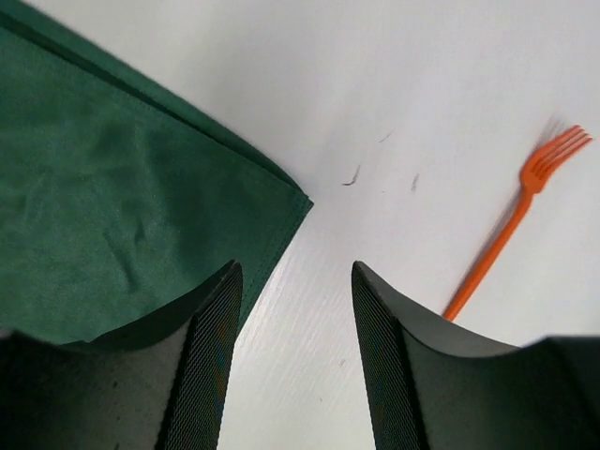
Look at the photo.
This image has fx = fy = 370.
Input: Give the depth of point (x=166, y=328) relative to the camera. (in inches) Tell me briefly.
Output: Estimated at 3.1 inches.
Input: Please identify which of the napkin at (x=112, y=187) and the orange fork at (x=511, y=225) is nearest the camera. Answer in a sentence.
Output: That would be the napkin.
Input: Does the gap between the lens and point (x=416, y=91) exceed 4.4 inches? (Y/N)
Output: Y
Input: Measure how far point (x=511, y=290) and the napkin at (x=112, y=187) are from each other. (in inches) Tell me briefly.
Output: Straight line: 10.6 inches.
Input: Depth of point (x=566, y=47) from the viewer, in inches? Tell me briefly.
Output: Looks like 9.2 inches.
Input: Between point (x=511, y=290) and point (x=44, y=158), which is at greater depth? Answer in a sentence.
Output: Point (x=511, y=290) lies farther out.
